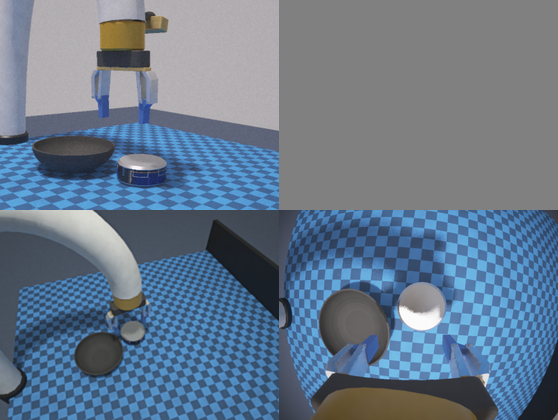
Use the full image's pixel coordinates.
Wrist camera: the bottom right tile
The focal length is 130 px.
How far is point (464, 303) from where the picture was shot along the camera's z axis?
254 millimetres

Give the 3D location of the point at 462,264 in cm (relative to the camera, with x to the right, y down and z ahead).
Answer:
(8.9, -10.1, 24.0)

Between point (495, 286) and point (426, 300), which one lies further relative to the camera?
point (495, 286)

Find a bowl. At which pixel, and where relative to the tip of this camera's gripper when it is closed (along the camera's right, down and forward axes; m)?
(353, 322), offset (-0.125, -0.017, 0.096)

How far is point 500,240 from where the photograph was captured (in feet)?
0.756

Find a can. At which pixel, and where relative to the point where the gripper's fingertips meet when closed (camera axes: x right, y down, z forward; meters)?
(421,306), offset (0.016, -0.045, 0.064)

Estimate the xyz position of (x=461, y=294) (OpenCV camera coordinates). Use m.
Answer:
(0.087, -0.041, 0.251)

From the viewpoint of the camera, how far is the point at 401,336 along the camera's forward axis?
0.859 ft

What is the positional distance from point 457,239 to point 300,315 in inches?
16.47

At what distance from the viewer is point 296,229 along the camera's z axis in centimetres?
20.0

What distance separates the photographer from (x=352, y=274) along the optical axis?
23.6cm

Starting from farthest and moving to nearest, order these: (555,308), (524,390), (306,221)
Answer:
(524,390) → (555,308) → (306,221)

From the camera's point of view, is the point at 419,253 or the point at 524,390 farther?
the point at 524,390

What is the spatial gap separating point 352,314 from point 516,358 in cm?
43.3

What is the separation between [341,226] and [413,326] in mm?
272

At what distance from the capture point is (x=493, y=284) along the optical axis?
0.249 meters

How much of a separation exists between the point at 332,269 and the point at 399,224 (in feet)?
0.560

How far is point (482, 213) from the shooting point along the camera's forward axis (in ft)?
0.716

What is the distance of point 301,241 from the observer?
21.1 centimetres
